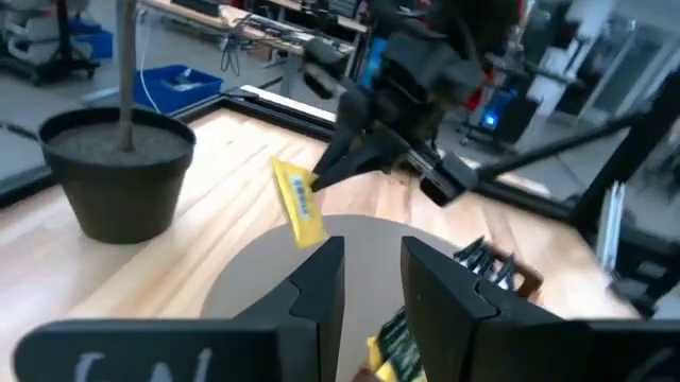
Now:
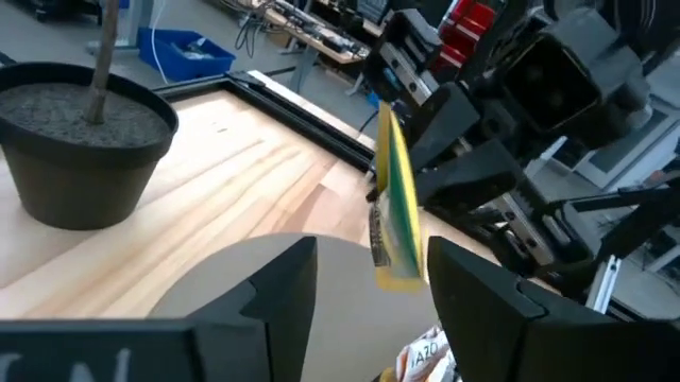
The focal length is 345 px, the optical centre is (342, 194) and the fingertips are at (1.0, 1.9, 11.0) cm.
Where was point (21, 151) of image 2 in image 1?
[78, 180]
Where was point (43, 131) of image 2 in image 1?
[90, 161]
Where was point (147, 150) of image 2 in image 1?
[175, 162]
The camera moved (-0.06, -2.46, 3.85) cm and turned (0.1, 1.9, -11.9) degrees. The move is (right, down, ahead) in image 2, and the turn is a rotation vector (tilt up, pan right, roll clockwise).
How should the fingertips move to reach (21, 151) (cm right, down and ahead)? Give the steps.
In image 1: (78, 180)
Lens distortion: small
Corrected for the turn = (78, 180) rotated by (-0.1, -1.9, 11.9) degrees = (68, 123)
Parallax in x = 68 − 21 = 47 px
Pixels from centre = 68 − 342 = -274 px
Depth = (focal length × move right − pixels from centre × move ahead) / parallax = (345 × (-0.06) − (-274) × 3.85) / 47 = (-20.7 − (-1054.9)) / 47 = 1034.2 / 47 = 22.0 cm
Right of the camera ≈ -20.7 cm
Down from the camera ≈ -2.8 cm
From the fingertips = (right, down, depth) − fingertips = (-20.7, -2.8, 22.0) − (1.0, 1.9, 11.0) = (-21.7, -4.7, 11.0) cm
Is that point where the fingertips would close? no
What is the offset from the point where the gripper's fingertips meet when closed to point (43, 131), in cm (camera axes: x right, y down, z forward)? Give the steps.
In image 1: (90, 161)
Lens distortion: small
Corrected for the turn = (90, 161) rotated by (-0.1, -1.9, 11.9) degrees = (85, 107)
Parallax in x = 85 − 43 = 42 px
Pixels from centre = 85 − 342 = -257 px
Depth = (focal length × move right − pixels from centre × move ahead) / parallax = (345 × (-0.06) − (-257) × 3.85) / 42 = (-20.7 − (-989.45)) / 42 = 968.75 / 42 = 23.1 cm
Right of the camera ≈ -20.4 cm
Down from the camera ≈ -4.3 cm
From the fingertips = (right, down, depth) − fingertips = (-20.4, -4.3, 23.1) − (1.0, 1.9, 11.0) = (-21.4, -6.2, 12.1) cm
Is that point where the fingertips would close? no
